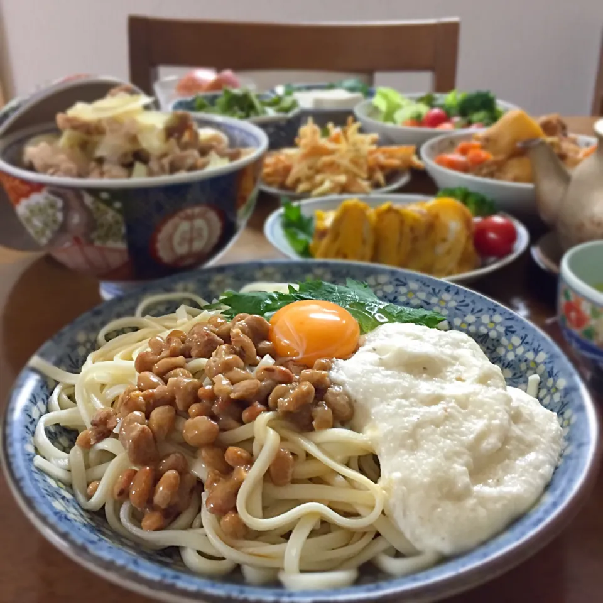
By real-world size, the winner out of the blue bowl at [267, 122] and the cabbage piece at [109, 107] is the blue bowl.
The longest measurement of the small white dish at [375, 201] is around 7.9 inches.
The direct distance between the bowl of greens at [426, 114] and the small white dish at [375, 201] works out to 11.1 inches.
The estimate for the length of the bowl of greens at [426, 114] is 6.8 inches.
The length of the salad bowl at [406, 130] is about 6.2 inches.
